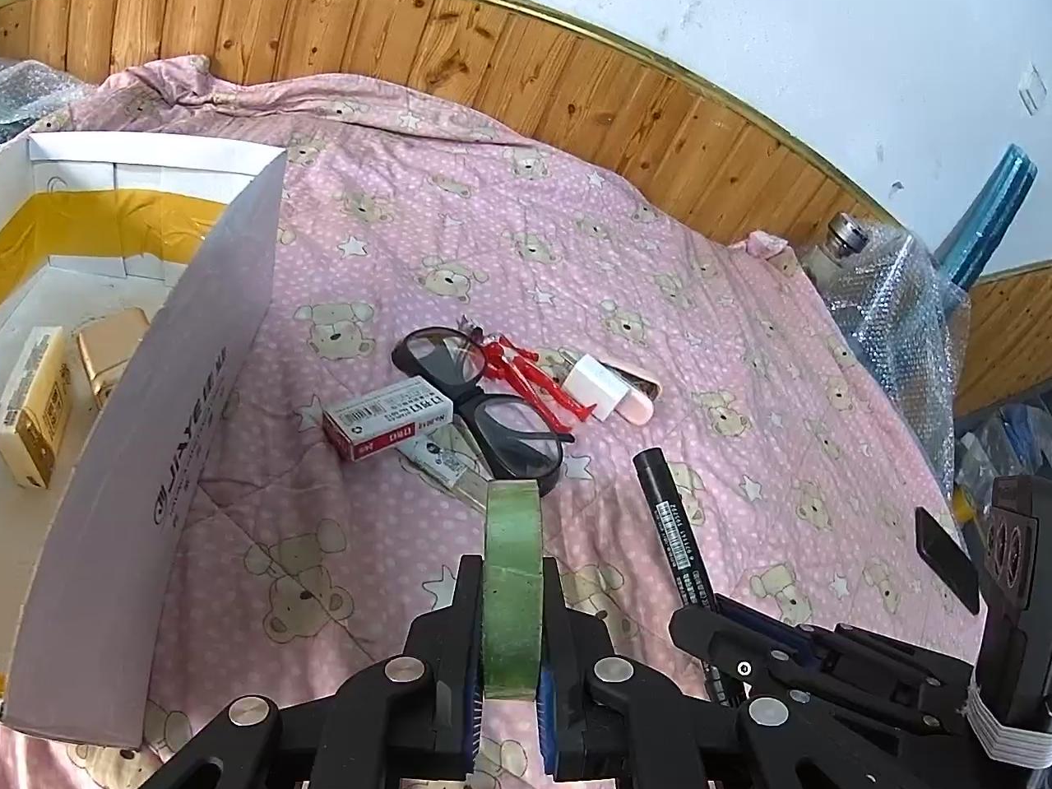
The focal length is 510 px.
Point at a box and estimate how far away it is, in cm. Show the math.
Pixel: (398, 411)
Edge pixels: (328, 439), (440, 393)
Size in the image = sqrt((440 - 328)**2 + (439 - 393)**2) = 121 px
Actual size ~ 7.3 cm
Depth = focal length * actual size / size in the image = 510 * 7.3 / 121 = 30.8 cm
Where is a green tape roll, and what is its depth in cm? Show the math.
Pixel: (512, 537)
Edge pixels: (483, 589), (542, 590)
Size in the image = sqrt((542 - 483)**2 + (590 - 589)**2) = 59 px
Actual size ~ 1.0 cm
Depth = focal length * actual size / size in the image = 510 * 1.0 / 59 = 8.6 cm
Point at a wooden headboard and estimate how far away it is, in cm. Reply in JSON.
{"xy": [544, 73], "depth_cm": 52.6}
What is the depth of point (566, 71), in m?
0.525
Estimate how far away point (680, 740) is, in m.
0.062
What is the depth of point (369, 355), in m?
0.336
